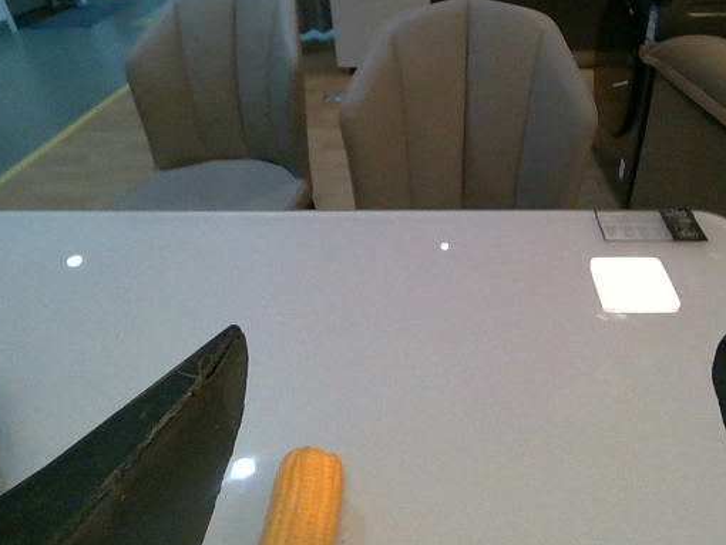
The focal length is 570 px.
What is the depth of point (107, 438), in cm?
7.1
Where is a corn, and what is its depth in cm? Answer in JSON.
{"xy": [301, 501], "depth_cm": 38.4}
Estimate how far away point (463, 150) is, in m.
1.049
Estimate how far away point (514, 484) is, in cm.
45.9
